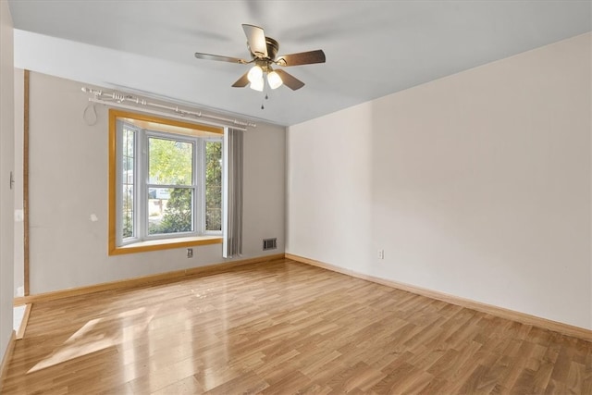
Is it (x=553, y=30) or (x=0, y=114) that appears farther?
(x=553, y=30)

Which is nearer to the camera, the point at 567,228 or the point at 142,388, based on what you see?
the point at 142,388

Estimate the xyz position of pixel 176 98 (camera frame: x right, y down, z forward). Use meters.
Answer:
(-1.69, -1.40, 3.73)

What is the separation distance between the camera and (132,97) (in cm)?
351

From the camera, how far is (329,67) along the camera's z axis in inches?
111

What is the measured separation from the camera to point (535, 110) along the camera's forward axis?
2.48 meters

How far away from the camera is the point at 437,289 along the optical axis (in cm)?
311

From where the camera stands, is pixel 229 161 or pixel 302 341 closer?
pixel 302 341

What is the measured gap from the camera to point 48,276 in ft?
9.73

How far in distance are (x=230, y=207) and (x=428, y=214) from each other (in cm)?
293

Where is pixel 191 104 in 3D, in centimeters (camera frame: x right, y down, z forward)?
(-157, -139, 397)

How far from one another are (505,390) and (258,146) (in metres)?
4.32

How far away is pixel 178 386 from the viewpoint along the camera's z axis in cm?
164

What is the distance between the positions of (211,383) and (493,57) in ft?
12.2

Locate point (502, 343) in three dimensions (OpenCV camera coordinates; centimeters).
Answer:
(168, 119, 214)

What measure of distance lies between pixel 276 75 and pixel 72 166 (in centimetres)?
272

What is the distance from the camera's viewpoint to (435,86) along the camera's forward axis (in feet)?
10.3

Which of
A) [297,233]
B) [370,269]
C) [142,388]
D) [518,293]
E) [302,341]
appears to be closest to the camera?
[142,388]

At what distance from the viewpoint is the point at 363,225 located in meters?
3.93

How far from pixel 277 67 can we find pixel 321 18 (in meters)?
0.84

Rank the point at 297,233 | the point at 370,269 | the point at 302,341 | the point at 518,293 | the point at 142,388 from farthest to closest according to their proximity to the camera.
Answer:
the point at 297,233 > the point at 370,269 > the point at 518,293 > the point at 302,341 > the point at 142,388

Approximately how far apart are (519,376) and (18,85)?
5.18m

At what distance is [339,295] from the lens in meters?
3.19
